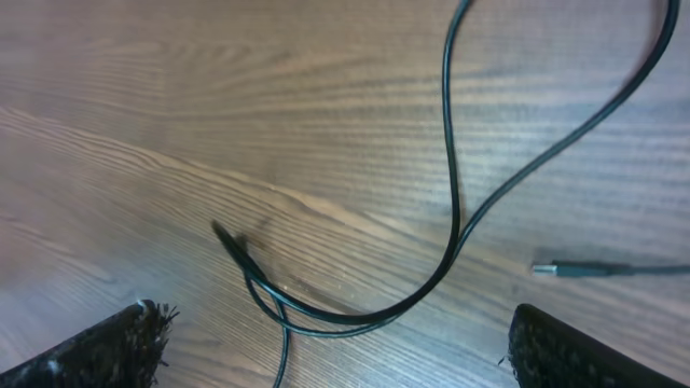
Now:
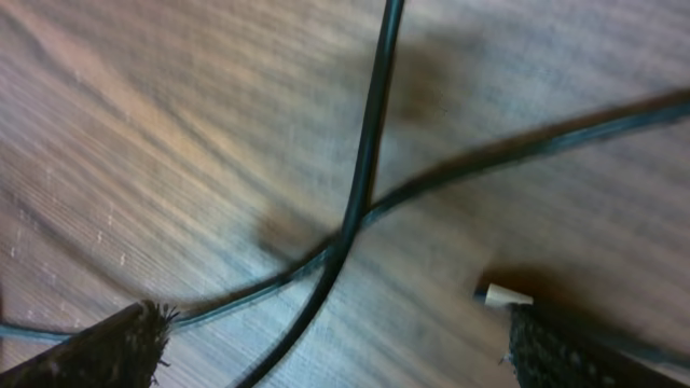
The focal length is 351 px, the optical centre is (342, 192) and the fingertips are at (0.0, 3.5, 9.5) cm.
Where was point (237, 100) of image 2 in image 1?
[394, 203]
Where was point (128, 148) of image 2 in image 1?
[348, 238]
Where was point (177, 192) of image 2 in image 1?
[374, 252]
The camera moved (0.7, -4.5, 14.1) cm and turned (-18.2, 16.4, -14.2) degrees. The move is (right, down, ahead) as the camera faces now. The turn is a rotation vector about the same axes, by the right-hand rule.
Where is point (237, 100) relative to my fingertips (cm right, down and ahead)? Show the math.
Match in image 1: (394, 203)
Lens distortion: small
With the camera's turn undone = (394, 203) rotated by (18.2, -16.4, 14.2) degrees = (303, 89)
Shift in x = 303 - 237 = 66 px
Pixels from centre = 303 - 342 = -39 px
Depth = (focal length * move right - pixels from centre * move ahead) / shift = (351 * 0.7 - (-39) * 14.1) / 66 = (245.7 - (-549.9)) / 66 = 795.6 / 66 = 12.1 cm
Right of the camera = (x - centre x) * depth / focal length = (237 - 342) * 12.1 / 351 = -3.6 cm
Down from the camera = (y - centre y) * depth / focal length = (100 - 192) * 12.1 / 351 = -3.2 cm
Offset = (right, down, depth) - fingertips = (-3.6, -3.2, 12.1) - (0.0, 3.5, 9.5) = (-3.6, -6.7, 2.6) cm
Is that point where the fingertips would close? no
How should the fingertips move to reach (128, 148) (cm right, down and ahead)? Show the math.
Match in image 1: (348, 238)
Lens distortion: small
With the camera's turn undone = (348, 238) rotated by (18.2, -16.4, 14.2) degrees = (247, 112)
Shift in x = 247 - 128 = 119 px
Pixels from centre = 247 - 342 = -95 px
Depth = (focal length * move right - pixels from centre * move ahead) / shift = (351 * 0.7 - (-95) * 14.1) / 119 = (245.7 - (-1339.5)) / 119 = 1585.2 / 119 = 13.3 cm
Right of the camera = (x - centre x) * depth / focal length = (128 - 342) * 13.3 / 351 = -8.1 cm
Down from the camera = (y - centre y) * depth / focal length = (148 - 192) * 13.3 / 351 = -1.7 cm
Offset = (right, down, depth) - fingertips = (-8.1, -1.7, 13.3) - (0.0, 3.5, 9.5) = (-8.1, -5.2, 3.8) cm
Is that point where the fingertips would close? no
